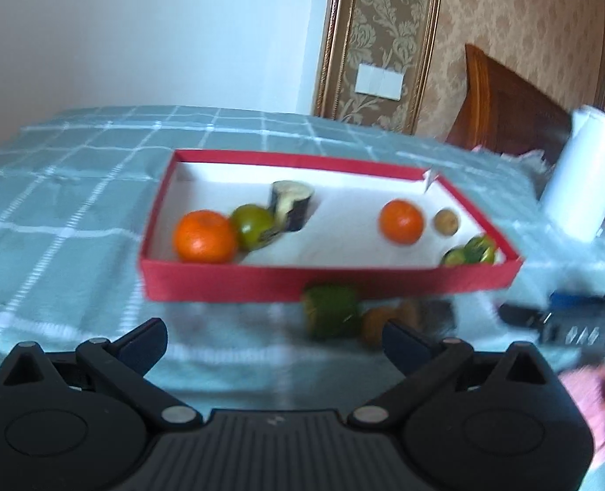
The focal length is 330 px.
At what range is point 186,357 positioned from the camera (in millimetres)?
161

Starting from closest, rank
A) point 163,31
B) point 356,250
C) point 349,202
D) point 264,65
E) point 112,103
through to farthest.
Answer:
1. point 356,250
2. point 349,202
3. point 163,31
4. point 112,103
5. point 264,65

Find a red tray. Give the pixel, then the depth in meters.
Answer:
(328, 280), 0.199 meters

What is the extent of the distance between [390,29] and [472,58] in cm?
42.2

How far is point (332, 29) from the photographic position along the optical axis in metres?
0.73

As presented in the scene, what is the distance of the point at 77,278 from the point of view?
0.19 m

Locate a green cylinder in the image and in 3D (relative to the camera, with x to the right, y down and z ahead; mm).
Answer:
[331, 312], at (16, 37, 178)

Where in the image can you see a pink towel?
(592, 402)

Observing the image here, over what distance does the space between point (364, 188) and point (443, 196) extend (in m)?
0.10

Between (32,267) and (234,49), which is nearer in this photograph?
(32,267)

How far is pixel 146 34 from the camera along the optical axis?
2.111 ft

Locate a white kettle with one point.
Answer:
[582,183]

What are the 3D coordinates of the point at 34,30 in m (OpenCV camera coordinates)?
(-0.679, -0.566, 0.482)

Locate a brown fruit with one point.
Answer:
(376, 325)

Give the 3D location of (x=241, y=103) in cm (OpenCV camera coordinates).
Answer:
(-16.8, -40.6, 86.2)

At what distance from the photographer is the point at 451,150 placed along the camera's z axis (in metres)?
0.70

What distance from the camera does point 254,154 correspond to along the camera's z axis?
1.102 ft

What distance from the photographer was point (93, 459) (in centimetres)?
3.9

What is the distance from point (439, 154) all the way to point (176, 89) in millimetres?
684

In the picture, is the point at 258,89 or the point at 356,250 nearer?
the point at 356,250

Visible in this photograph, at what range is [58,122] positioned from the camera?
0.46 meters

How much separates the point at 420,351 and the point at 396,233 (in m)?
0.19
